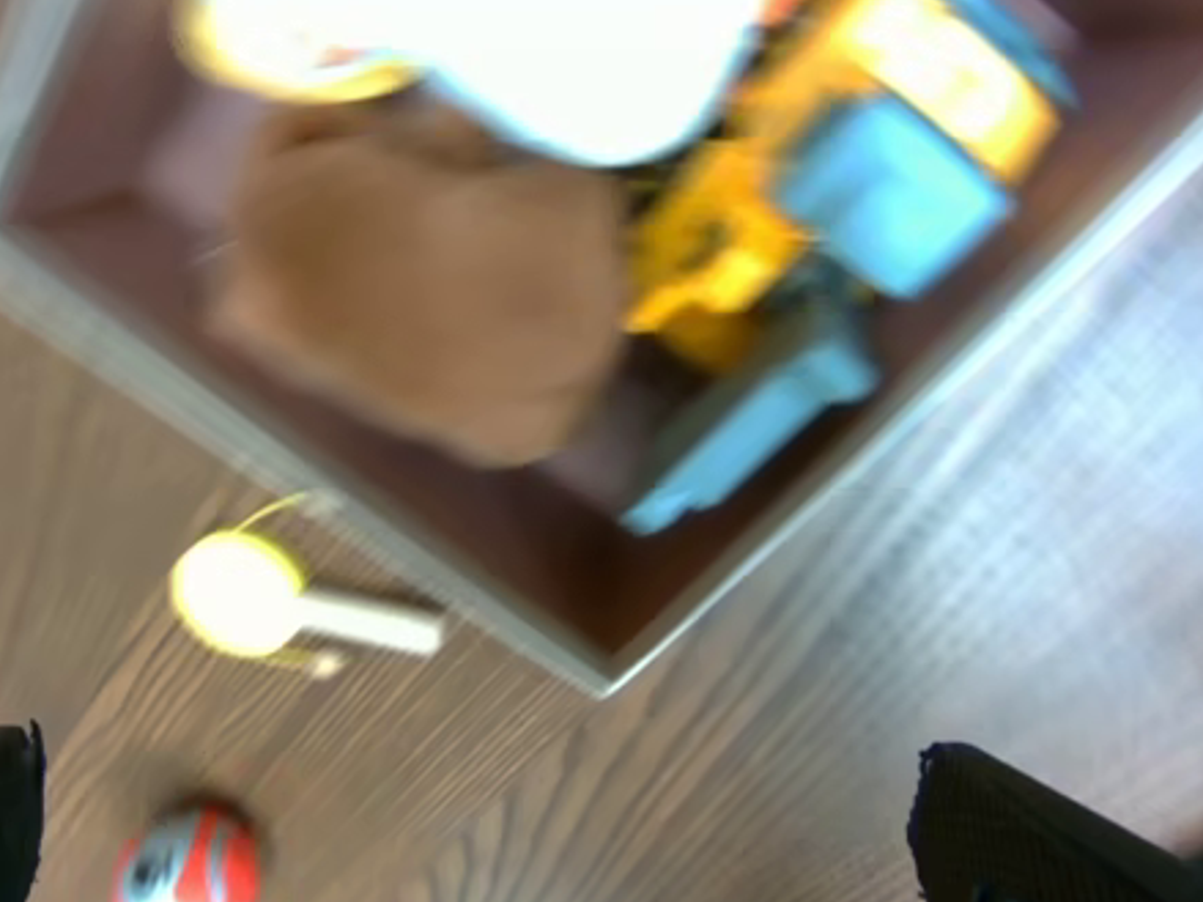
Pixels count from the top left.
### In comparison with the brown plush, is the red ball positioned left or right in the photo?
left

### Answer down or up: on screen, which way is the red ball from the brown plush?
down

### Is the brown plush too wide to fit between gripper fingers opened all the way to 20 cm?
no

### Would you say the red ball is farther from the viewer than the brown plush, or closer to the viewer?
farther

